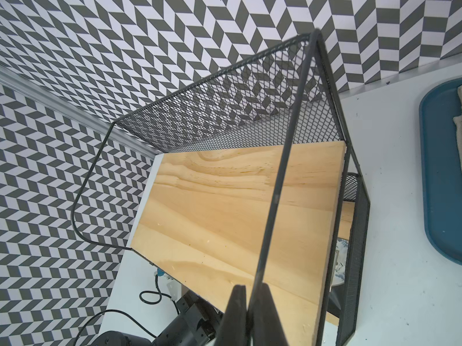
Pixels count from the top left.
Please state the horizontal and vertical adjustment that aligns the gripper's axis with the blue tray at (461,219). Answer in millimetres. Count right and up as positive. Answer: (269, -56)
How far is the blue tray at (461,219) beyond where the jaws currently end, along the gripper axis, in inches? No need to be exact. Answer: 5
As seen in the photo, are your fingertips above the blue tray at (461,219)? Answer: no
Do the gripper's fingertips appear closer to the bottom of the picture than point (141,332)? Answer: no
